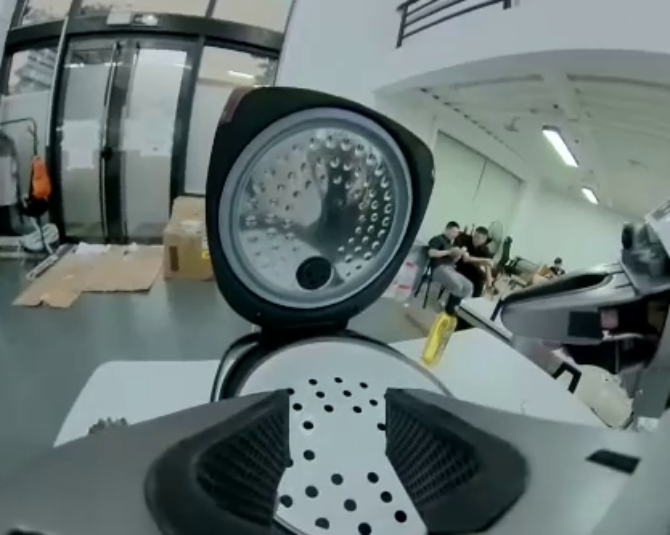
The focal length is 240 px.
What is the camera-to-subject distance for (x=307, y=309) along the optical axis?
1.019 ft

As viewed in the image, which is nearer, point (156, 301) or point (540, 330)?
point (540, 330)

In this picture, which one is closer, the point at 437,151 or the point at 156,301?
the point at 156,301

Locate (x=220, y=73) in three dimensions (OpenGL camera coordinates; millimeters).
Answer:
(-1280, 2191, -2165)

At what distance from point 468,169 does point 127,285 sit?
5.105 metres

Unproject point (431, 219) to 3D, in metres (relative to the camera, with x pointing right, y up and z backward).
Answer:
(1.630, 0.822, -3.912)

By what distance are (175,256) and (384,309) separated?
2.170m

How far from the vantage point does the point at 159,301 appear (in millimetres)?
1746

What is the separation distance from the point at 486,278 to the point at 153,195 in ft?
14.615

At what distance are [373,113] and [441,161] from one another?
13.232ft

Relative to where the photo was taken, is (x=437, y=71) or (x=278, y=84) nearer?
(x=437, y=71)

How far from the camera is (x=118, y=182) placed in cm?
214.6

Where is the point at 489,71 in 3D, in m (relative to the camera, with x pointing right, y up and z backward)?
(1.273, 1.641, -1.493)

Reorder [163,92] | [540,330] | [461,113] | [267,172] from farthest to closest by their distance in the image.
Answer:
[461,113] > [163,92] > [267,172] > [540,330]

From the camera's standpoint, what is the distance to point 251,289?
0.265 metres

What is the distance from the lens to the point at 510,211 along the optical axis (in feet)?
15.886

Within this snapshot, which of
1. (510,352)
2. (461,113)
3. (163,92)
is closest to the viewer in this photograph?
(510,352)

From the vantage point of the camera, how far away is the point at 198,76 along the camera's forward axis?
82.09 inches

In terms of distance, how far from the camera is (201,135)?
2385 mm

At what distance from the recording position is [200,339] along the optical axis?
4.948ft

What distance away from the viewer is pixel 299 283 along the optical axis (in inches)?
11.75

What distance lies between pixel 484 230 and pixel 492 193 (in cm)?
188.3

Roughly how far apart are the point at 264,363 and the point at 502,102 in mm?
3621
